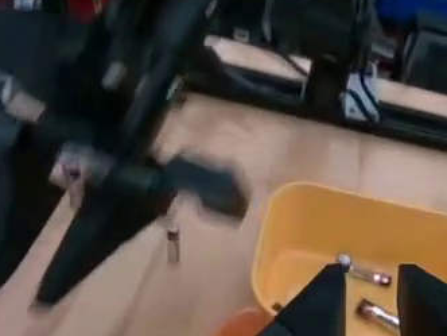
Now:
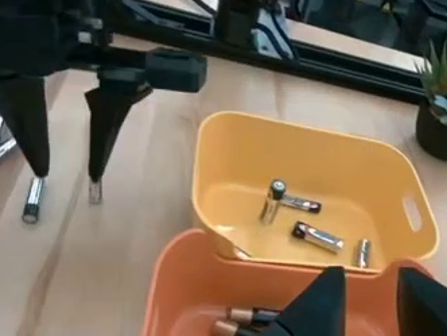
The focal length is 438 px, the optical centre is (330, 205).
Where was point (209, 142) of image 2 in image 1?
[280, 211]
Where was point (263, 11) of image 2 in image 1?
[352, 76]
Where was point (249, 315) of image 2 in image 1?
out of view
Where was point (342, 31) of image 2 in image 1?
[441, 85]
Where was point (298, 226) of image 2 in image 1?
[363, 305]
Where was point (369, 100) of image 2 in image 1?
out of view
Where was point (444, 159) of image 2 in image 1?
out of view
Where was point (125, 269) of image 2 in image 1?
[189, 333]
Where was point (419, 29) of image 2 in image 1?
out of view
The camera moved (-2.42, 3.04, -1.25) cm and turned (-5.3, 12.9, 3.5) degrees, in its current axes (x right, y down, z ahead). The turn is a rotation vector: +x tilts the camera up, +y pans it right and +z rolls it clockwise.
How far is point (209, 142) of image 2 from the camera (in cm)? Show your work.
In image 1: (280, 211)
Lens distortion: small
With the camera's turn undone = (280, 211) rotated by (5.3, -12.9, -3.5) degrees = (175, 176)
Shift in x = 175 - 209 = -34 px
Pixels from centre = 175 - 330 = -155 px
Depth = (focal length · move right - pixels from centre · move ahead) / shift = (438 · (-2.42) - (-155) · (-1.25)) / (-34) = (-1059.96 - 193.75) / (-34) = -1253.71 / (-34) = 36.9 cm
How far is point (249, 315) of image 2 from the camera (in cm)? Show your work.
In image 1: out of view, so can't triangulate
Depth by eye ≈ 32.2 cm
